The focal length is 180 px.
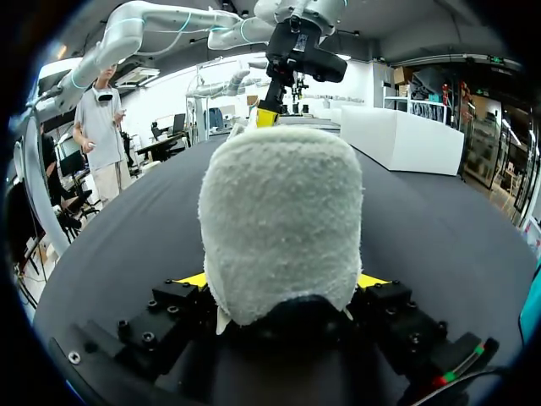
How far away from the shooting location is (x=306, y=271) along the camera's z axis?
0.060 meters

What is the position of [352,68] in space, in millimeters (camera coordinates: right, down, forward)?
(1859, -3713, 3381)

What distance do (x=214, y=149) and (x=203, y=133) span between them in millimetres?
1559

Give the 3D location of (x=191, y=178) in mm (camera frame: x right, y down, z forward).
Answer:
(-200, -65, 346)

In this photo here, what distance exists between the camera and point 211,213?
0.198 ft

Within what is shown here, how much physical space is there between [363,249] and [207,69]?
5.422 metres

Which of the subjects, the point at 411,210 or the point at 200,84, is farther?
the point at 200,84

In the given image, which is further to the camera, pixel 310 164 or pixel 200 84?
pixel 200 84

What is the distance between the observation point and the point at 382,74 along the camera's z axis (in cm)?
328.7

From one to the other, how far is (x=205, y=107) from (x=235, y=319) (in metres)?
2.232

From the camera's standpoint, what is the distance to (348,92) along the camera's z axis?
12.141 ft

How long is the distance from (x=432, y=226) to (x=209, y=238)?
25.8 cm

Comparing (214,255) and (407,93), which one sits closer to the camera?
(214,255)

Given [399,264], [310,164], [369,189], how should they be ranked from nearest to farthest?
[310,164] → [399,264] → [369,189]

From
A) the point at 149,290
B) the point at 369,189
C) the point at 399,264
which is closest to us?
the point at 149,290

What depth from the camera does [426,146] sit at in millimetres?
309

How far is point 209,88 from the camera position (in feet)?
4.483

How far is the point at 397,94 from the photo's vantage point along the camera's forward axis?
3285 mm

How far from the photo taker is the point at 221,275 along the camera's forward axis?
6.2 centimetres

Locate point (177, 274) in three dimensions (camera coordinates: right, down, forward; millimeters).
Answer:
(-98, 62, 136)

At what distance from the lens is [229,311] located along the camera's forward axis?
6.4 cm

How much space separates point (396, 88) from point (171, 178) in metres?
5.442

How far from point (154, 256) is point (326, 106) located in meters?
4.055
